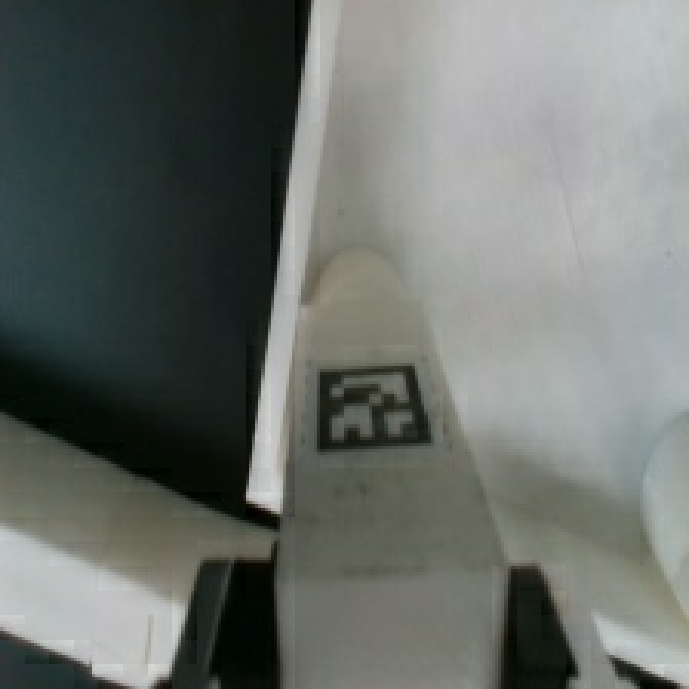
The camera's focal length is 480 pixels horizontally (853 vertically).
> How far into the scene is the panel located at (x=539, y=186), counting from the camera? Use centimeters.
14.5 centimeters
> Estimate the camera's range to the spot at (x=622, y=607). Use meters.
0.150 meters
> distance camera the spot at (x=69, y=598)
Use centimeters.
13.6 centimeters
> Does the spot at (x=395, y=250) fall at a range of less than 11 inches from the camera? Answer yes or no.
yes
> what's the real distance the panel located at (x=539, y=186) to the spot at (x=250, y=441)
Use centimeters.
10.1 centimeters
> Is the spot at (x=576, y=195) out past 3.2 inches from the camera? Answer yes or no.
yes
